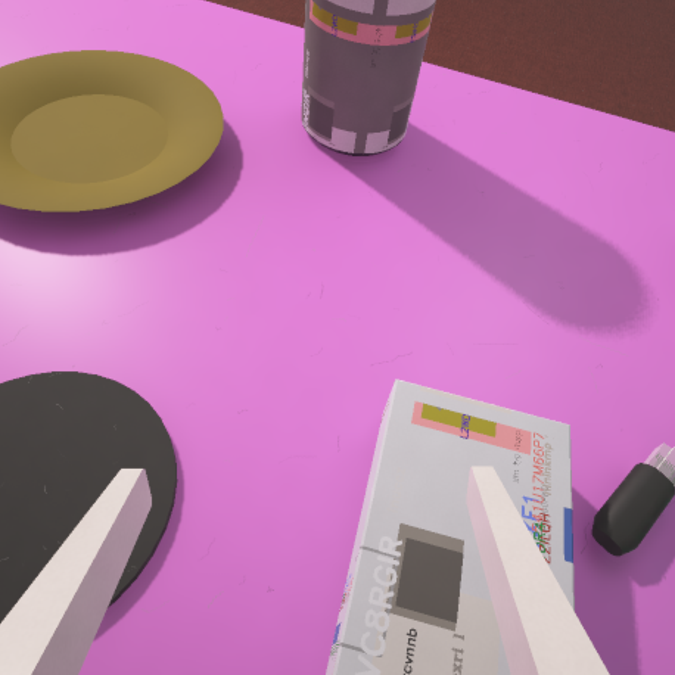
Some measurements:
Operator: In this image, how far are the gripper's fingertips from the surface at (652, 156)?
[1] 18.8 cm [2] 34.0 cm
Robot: 2
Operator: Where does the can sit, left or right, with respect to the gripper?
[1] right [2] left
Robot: 1
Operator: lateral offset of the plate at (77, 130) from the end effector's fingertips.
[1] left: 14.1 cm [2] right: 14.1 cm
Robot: 1
